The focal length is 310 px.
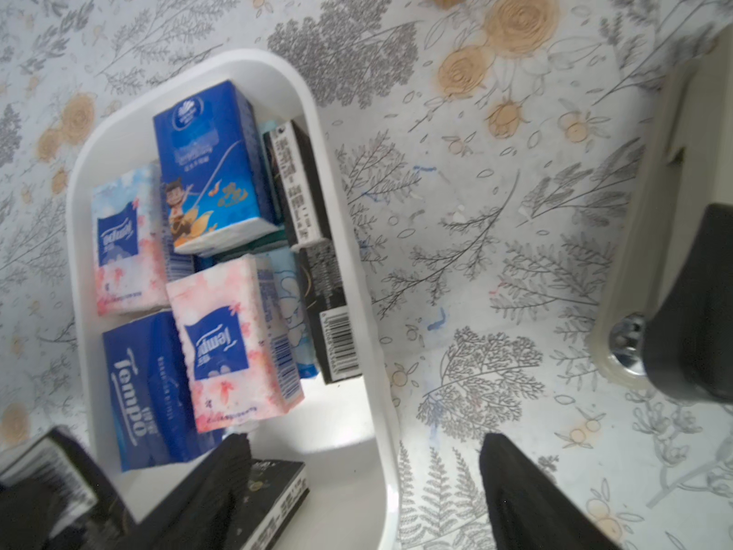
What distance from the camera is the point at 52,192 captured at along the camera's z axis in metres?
0.278

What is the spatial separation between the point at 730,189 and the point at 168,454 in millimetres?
259

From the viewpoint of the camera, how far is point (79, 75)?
0.910ft

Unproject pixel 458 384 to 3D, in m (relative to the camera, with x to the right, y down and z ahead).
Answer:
(0.053, 0.059, 0.178)

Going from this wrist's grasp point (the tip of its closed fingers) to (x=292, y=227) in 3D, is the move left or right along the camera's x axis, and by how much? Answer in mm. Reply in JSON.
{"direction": "left", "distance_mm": 38}

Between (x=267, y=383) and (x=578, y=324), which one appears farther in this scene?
(x=578, y=324)

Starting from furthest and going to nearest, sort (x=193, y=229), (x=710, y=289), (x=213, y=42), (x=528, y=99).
1. (x=213, y=42)
2. (x=528, y=99)
3. (x=193, y=229)
4. (x=710, y=289)

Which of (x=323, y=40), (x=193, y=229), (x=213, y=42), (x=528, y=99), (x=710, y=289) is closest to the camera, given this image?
(x=710, y=289)

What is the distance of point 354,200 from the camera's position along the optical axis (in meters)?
0.202

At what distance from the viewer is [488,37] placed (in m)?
0.185

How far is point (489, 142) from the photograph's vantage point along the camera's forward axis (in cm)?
18.2

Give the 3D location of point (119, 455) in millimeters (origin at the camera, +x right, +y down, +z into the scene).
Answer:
(-136, 92, 168)

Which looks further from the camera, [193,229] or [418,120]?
[418,120]

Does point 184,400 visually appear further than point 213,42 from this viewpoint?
No

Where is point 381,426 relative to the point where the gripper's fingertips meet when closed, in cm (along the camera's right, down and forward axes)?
(0.6, 0.6, 2.8)

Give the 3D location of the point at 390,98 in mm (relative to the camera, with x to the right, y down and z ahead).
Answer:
(15, -106, 199)

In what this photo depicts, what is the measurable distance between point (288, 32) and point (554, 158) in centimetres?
19.8

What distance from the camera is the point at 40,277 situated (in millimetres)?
276

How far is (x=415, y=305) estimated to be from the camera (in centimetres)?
18.7

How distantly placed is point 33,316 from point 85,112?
17.7 centimetres

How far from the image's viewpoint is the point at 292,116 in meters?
0.173

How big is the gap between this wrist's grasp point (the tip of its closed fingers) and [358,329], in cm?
4.5

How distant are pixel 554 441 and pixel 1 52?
57.4 centimetres

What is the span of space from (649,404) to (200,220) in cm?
24.0

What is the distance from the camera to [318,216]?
6.14 inches

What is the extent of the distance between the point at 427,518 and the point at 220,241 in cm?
18.8

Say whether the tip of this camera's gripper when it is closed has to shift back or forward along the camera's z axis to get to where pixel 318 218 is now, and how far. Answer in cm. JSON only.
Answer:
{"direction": "forward", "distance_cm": 6.1}
